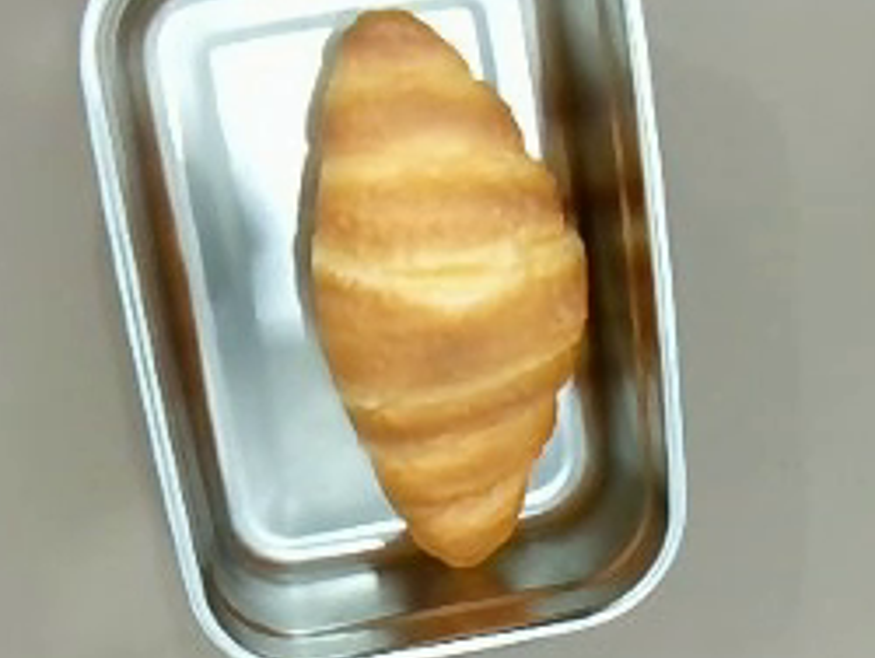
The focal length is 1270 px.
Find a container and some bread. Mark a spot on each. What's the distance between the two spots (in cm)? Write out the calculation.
Container: pixel (211, 19), depth: about 31.5 cm
Bread: pixel (446, 250), depth: about 29.2 cm
Offset in the image plane: about 8.7 cm
Depth offset = 31.5 - 29.2 = 2.3 cm
Straight-line distance = sqrt(offset in the image plane^2 + depth offset^2) = sqrt(8.7^2 + 2.3^2) = 9.0 cm
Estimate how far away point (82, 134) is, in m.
0.32
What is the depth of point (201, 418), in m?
0.34
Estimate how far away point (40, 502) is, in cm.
35.6
